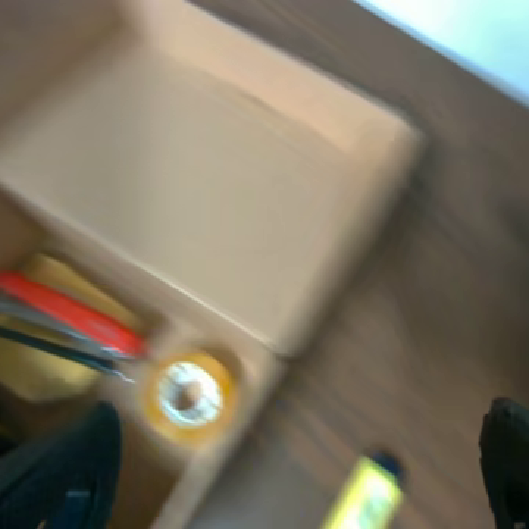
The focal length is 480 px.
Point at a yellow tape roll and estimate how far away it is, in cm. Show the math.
Location: (190, 390)
Opposite edges: (157, 431), (224, 364)
Span in pixels = √((224 − 157)² + (431 − 364)²) = 95 px
Actual span ≈ 5.9 cm
Depth = focal length × actual span / span in pixels = 480 × 5.9 / 95 = 29.8 cm
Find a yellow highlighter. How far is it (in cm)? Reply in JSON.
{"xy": [369, 498], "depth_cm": 29.2}
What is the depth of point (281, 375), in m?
0.325
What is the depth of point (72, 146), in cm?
26.3
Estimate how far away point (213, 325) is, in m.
0.272
